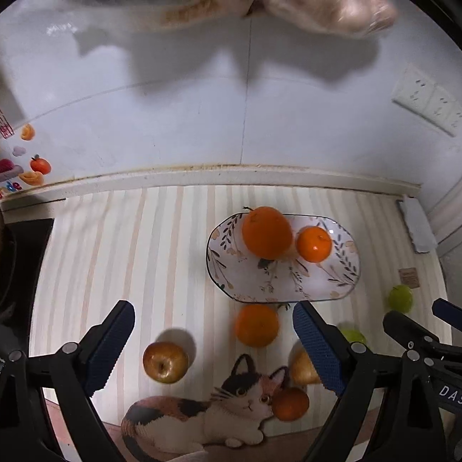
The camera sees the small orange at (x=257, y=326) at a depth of 27.0 cm.
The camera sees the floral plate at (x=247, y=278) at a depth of 34.4 cm.
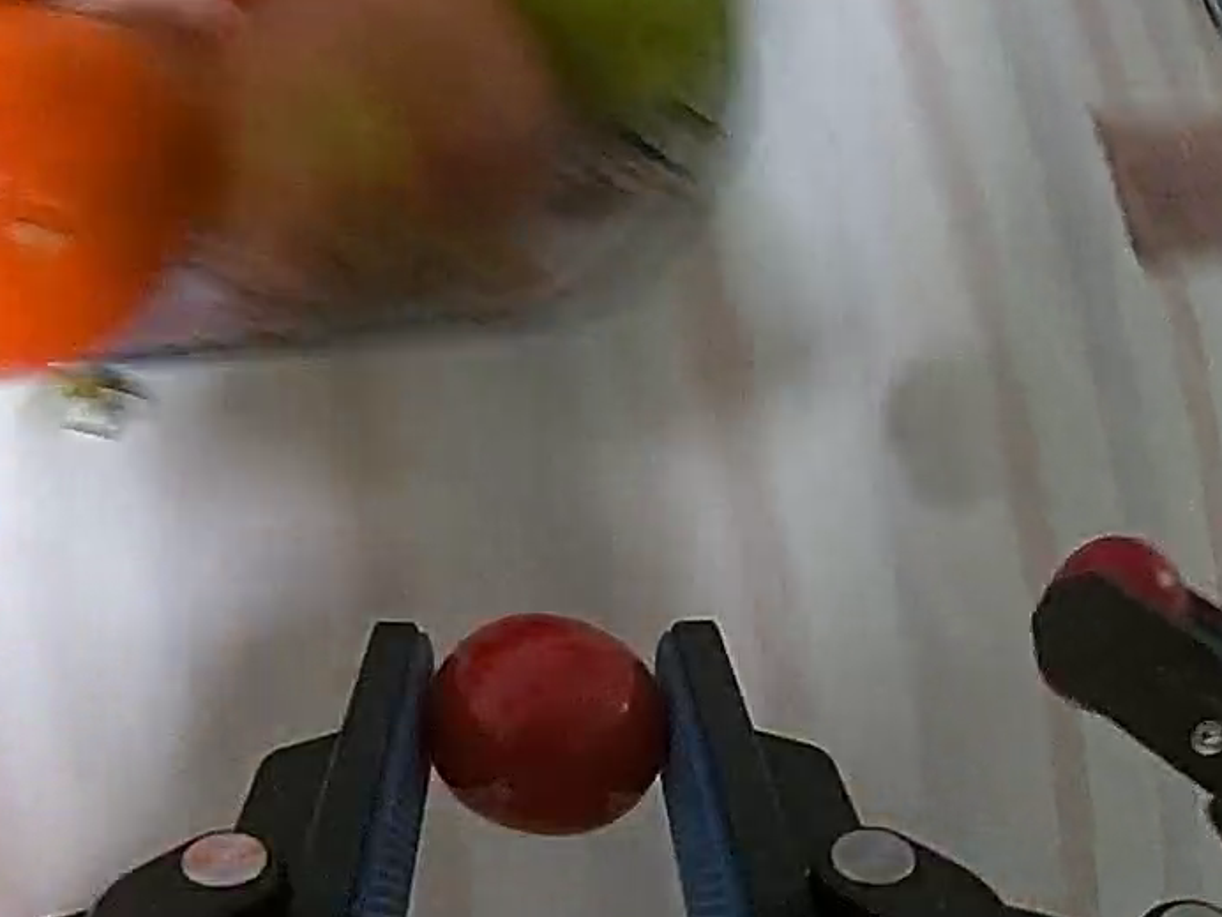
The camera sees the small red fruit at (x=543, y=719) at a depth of 10.5 cm.
